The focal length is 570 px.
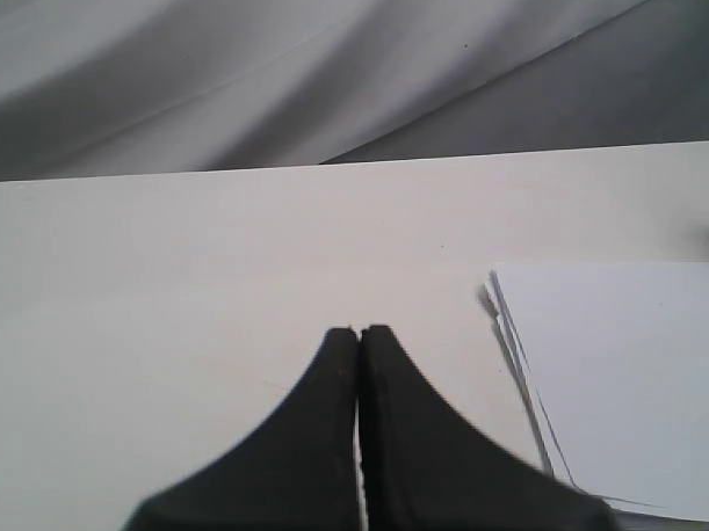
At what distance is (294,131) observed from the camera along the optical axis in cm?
94.2

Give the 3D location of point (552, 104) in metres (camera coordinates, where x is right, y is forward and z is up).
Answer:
(0.341, 0.976, 0.276)

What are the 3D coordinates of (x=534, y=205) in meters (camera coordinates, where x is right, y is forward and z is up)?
(0.184, 0.584, 0.061)

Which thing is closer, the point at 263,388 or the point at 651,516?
the point at 651,516

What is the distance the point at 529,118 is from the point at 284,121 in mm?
423

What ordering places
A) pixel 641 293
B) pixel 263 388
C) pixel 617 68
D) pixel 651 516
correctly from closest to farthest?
1. pixel 651 516
2. pixel 263 388
3. pixel 641 293
4. pixel 617 68

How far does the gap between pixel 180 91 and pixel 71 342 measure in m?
0.542

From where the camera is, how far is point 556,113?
0.986m

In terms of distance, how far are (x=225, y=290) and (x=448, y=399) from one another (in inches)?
8.53

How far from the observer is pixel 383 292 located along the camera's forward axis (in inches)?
18.59

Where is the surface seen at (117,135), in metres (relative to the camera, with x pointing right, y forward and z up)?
(-0.368, 0.885, 0.203)

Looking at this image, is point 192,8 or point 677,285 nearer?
point 677,285

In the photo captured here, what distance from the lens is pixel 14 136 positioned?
2.762 feet

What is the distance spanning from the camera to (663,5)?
2.956 feet

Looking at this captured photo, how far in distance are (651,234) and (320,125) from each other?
0.572 m

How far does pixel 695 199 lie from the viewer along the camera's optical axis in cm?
57.1

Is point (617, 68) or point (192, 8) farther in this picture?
point (617, 68)

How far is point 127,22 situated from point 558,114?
707mm

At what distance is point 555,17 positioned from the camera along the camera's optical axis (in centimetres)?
89.6

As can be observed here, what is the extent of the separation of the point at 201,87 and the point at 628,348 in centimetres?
72.2

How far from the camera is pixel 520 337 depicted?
1.353ft

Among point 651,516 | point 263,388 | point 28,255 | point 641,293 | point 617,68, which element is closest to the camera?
point 651,516

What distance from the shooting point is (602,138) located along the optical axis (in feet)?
3.352
